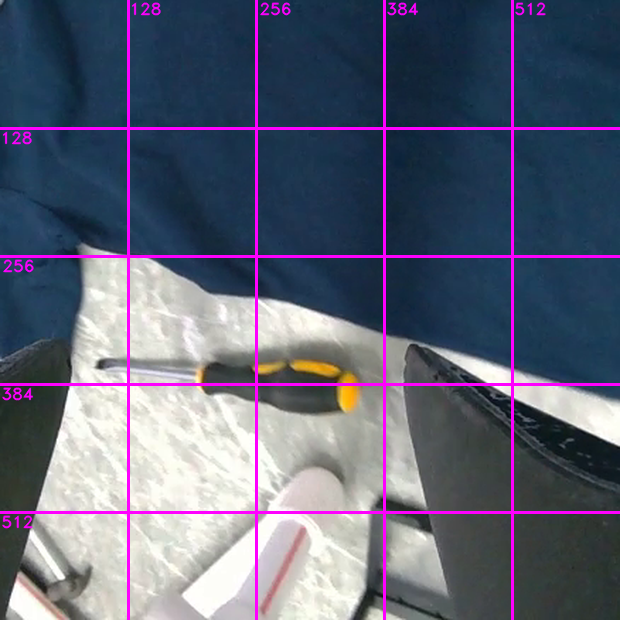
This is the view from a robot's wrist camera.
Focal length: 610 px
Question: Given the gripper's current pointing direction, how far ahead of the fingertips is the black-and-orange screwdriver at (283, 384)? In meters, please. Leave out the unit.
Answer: 0.088

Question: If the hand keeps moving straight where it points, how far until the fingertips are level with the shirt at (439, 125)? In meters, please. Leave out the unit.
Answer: 0.141

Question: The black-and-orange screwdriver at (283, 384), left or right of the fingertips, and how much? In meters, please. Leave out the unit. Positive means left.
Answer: -0.019

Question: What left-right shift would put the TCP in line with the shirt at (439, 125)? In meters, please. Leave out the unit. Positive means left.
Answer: -0.083

